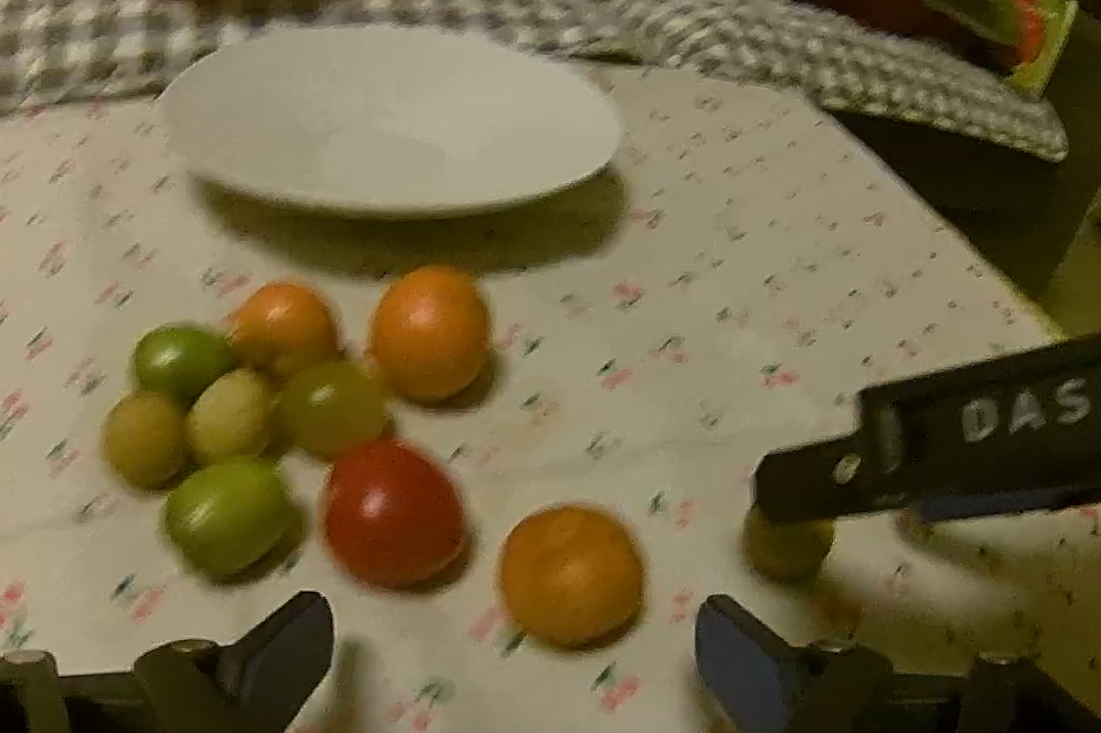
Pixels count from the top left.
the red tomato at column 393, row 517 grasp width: 3.5 cm.
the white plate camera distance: 37.3 cm.
